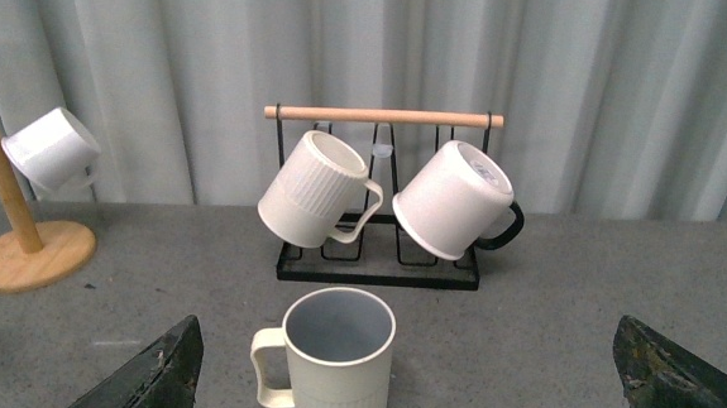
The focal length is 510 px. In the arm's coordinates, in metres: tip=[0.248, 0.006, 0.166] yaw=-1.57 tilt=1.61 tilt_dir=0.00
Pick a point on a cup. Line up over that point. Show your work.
Cup: pixel (335, 364)
Where the gripper would land: below the picture
Gap right in the picture ~ -0.026 m
Gap up in the picture ~ 0.176 m
Picture right, in the arm's axes = (cos(yaw), sin(yaw)) = (cos(-1.57), sin(-1.57)) = (0.001, -1.000)
Picture up, in the arm's axes = (-sin(yaw), cos(yaw)) = (1.000, 0.001)
Move = gap right * picture right + gap up * picture up = -0.026 * (0.001, -1.000) + 0.176 * (1.000, 0.001) = (0.176, 0.026) m
New position = tip + move = (0.248, 0.006) + (0.176, 0.026) = (0.424, 0.032) m
Length of the move = sqrt(0.176**2 + 0.026**2) = 0.178 m
Lined up already (within 0.02 m)? 0.178 >= 0.02, so no
